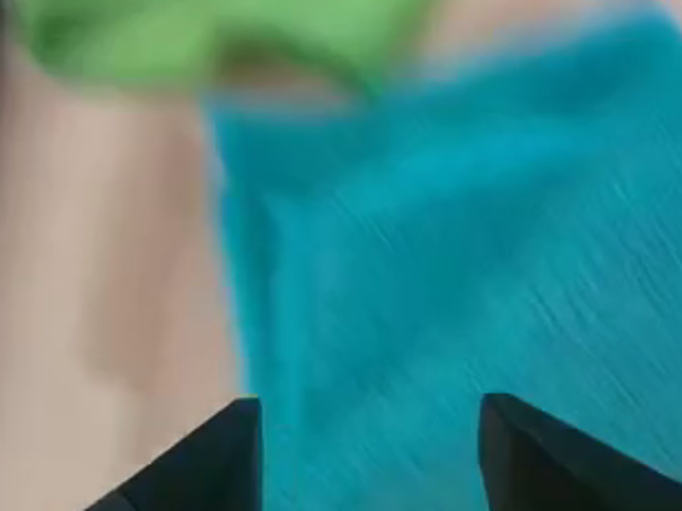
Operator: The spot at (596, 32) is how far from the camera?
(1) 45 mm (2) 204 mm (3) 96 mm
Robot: 2
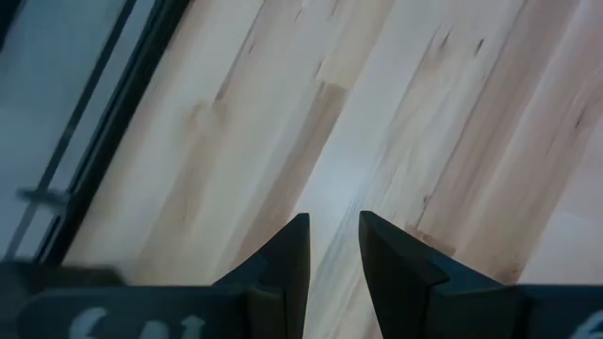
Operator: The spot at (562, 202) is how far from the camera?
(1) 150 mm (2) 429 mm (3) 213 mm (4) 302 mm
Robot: 3
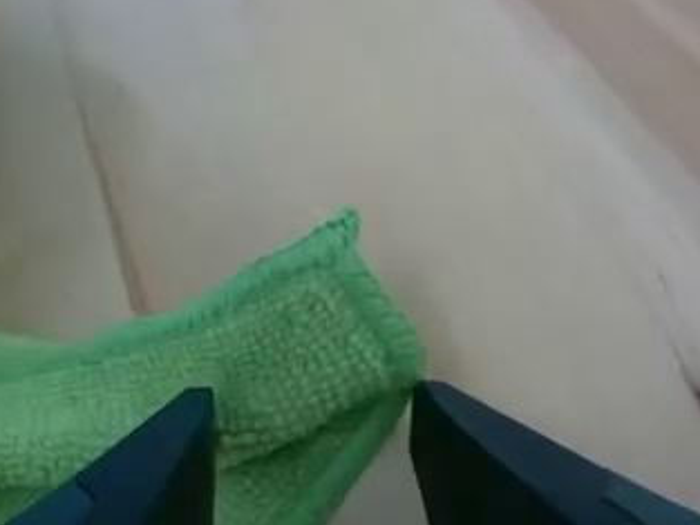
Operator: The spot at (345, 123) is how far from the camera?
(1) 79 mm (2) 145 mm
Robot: 2
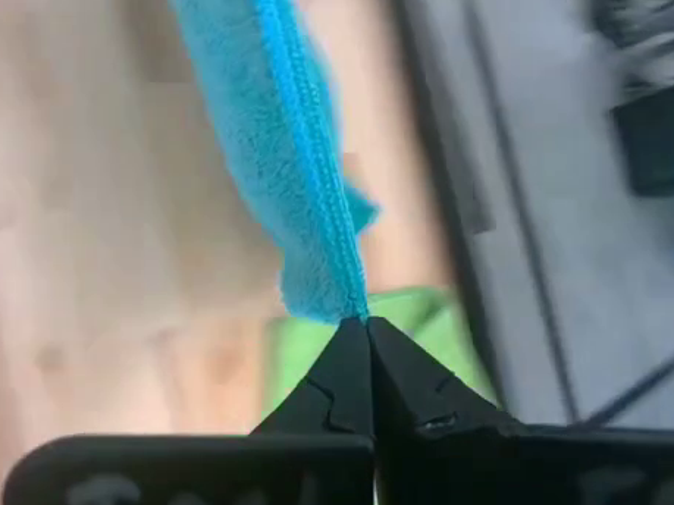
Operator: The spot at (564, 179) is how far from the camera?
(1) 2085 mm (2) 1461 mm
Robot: 1
